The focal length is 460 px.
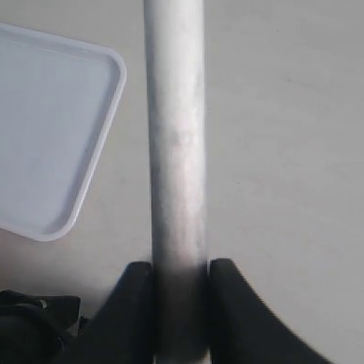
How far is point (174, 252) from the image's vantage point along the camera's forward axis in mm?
103

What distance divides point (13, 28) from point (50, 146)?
141 millimetres

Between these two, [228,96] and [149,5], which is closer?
[149,5]

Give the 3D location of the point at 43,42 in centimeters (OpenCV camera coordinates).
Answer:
(-14.4, -14.5, 47.1)

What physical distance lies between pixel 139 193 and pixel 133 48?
5.85 inches

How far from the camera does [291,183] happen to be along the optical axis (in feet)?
1.311

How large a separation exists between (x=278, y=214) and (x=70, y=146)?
8.11 inches

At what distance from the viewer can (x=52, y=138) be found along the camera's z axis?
0.450 m

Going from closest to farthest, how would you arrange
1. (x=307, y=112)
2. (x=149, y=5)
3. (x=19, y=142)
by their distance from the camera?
1. (x=149, y=5)
2. (x=307, y=112)
3. (x=19, y=142)

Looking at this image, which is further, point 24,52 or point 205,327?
point 24,52

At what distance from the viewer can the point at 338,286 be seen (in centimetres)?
37.7

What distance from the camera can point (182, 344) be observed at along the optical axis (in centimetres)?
10.5

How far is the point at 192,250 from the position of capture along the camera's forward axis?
0.103 meters

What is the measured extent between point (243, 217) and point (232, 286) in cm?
30.4

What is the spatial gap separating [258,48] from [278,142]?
9.5 centimetres

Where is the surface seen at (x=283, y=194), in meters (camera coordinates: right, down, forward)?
(0.087, 0.011, 0.399)

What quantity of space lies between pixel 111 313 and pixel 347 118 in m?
0.359

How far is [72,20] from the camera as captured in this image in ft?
1.553

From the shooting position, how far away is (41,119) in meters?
0.456

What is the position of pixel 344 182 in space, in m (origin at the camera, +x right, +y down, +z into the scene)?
(0.138, 0.000, 0.391)

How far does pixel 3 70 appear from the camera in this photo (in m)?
0.475

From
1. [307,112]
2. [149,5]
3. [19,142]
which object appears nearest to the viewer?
[149,5]
